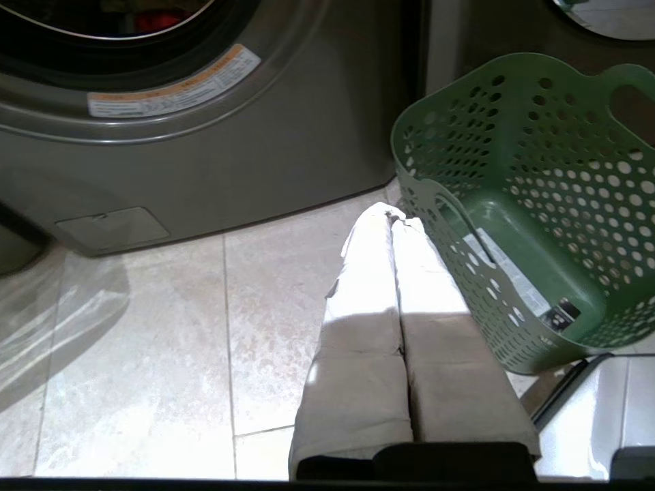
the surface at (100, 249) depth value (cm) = 85
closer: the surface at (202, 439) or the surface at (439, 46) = surface at (439, 46)
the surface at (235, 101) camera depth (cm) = 60
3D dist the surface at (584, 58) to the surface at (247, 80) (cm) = 46
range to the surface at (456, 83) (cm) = 57
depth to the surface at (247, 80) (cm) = 59
